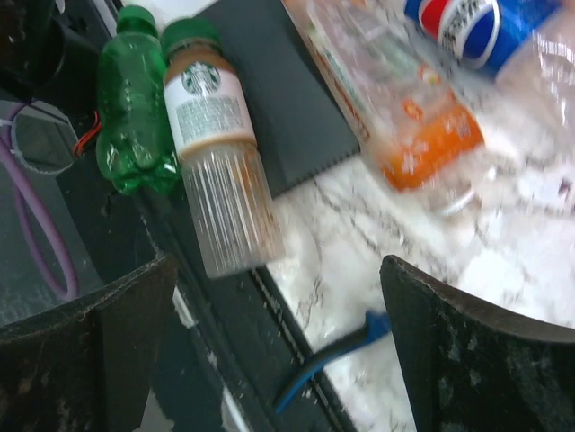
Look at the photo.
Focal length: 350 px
<question>How far should the hand move laterally to line up with the green cap at (186, 29) (inches)? Tell me briefly.</question>
<answer>I'd say 2.4 inches to the left.</answer>
<question>How far is it, along the gripper's heading, from the fingertips to the orange label at (454, 134) (inches)? Tell me briefly.</question>
<answer>About 3.6 inches along the axis.</answer>
<question>Is the green bottle leftwards compared to the claw?</question>
<answer>Yes</answer>
<question>Which way is the orange label at (454, 134) from the fingertips, left or right, and how far (inches)? Tell me briefly.</question>
<answer>4.1 inches to the right, roughly.</answer>
